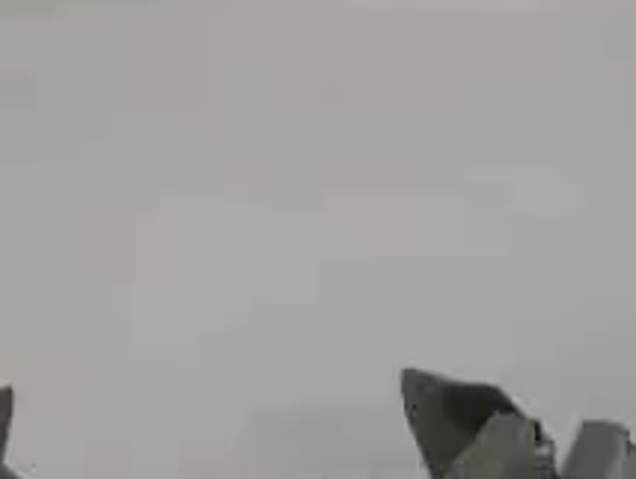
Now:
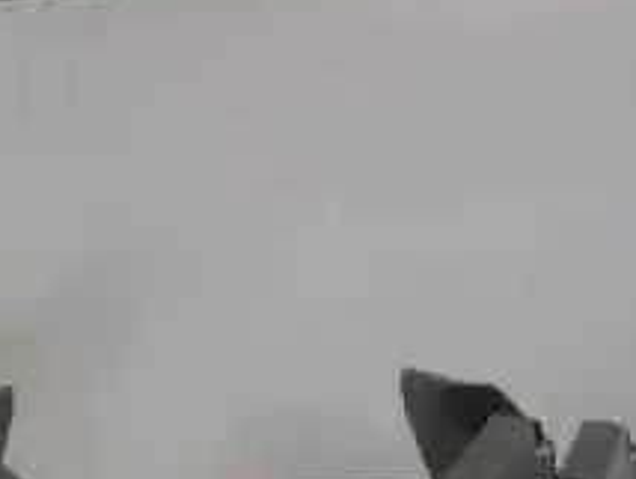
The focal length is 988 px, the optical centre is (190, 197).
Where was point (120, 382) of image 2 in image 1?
[122, 355]
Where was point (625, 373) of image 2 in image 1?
[599, 339]
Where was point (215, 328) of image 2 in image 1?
[211, 304]
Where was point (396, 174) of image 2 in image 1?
[382, 156]
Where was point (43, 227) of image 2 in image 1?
[43, 212]
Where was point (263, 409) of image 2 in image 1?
[258, 378]
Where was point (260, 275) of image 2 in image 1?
[252, 253]
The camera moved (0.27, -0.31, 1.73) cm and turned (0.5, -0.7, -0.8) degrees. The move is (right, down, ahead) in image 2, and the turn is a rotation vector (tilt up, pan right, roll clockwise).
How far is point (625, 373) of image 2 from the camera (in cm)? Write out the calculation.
In image 1: (599, 339)
Lens distortion: small
With the camera's turn undone = (599, 339) rotated by (-0.5, 0.7, 0.8) degrees = (612, 354)
Parallax in y = 354 - 373 = -19 px
Pixels from centre = 354 - 197 = 157 px
Depth = (focal length × move down - pixels from centre × move ahead) / parallax = (988 × (-0.31) - 157 × 1.73) / (-19) = (-306.28 - 271.61) / (-19) = -577.89 / (-19) = 30.4 cm
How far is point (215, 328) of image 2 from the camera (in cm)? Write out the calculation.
In image 1: (211, 304)
Lens distortion: small
With the camera's turn undone = (211, 304) rotated by (-0.5, 0.7, 0.8) degrees = (222, 313)
Parallax in y = 313 - 328 = -15 px
Pixels from centre = 313 - 197 = 116 px
Depth = (focal length × move down - pixels from centre × move ahead) / parallax = (988 × (-0.31) - 116 × 1.73) / (-15) = (-306.28 - 200.68) / (-15) = -506.96 / (-15) = 33.8 cm
